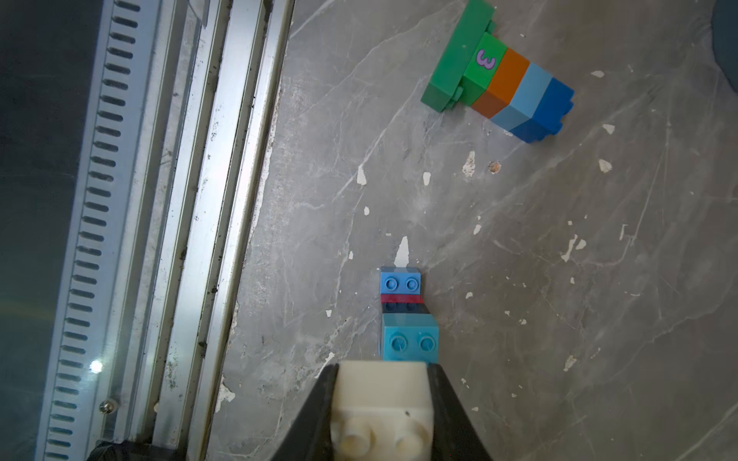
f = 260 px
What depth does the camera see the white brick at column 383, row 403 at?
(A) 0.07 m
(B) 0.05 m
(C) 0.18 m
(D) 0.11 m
A
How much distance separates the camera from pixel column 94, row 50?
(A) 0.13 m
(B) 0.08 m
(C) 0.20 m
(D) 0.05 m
C
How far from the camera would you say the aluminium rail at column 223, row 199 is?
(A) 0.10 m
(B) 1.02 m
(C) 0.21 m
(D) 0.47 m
C
